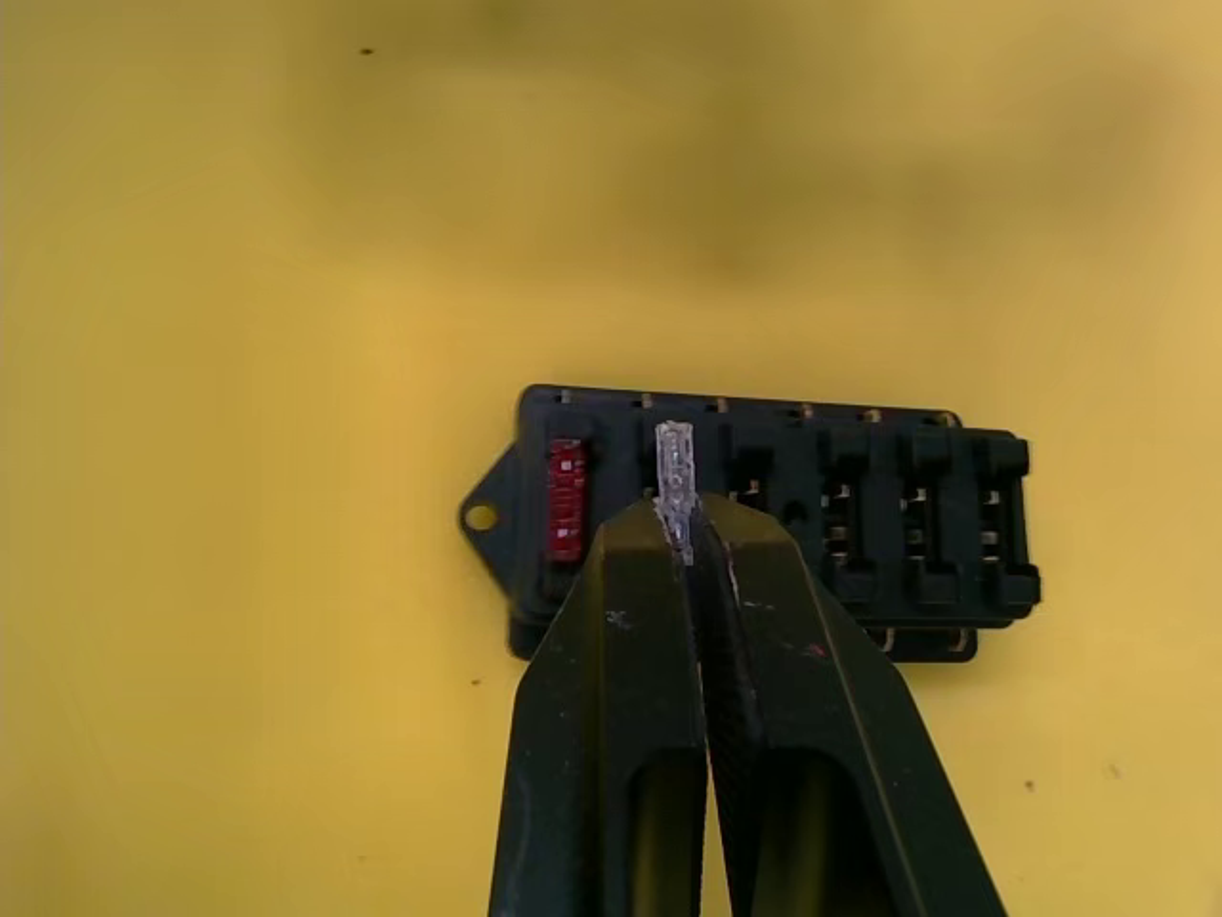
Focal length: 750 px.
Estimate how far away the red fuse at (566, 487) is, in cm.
11.7
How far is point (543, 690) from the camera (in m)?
0.063
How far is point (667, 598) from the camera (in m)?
0.071
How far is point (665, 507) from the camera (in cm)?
9.8
